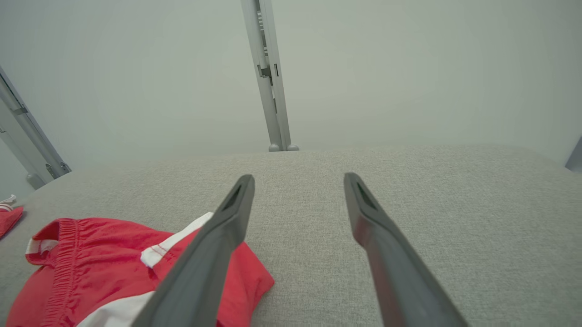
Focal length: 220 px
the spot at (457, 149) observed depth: 39.6 centimetres.
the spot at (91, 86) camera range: 78.1 centimetres.
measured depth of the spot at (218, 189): 35.6 centimetres.
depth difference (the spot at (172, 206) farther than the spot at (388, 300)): 27.1 centimetres.
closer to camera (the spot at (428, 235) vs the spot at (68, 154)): The spot at (428, 235).
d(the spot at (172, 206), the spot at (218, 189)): 7.1 centimetres.
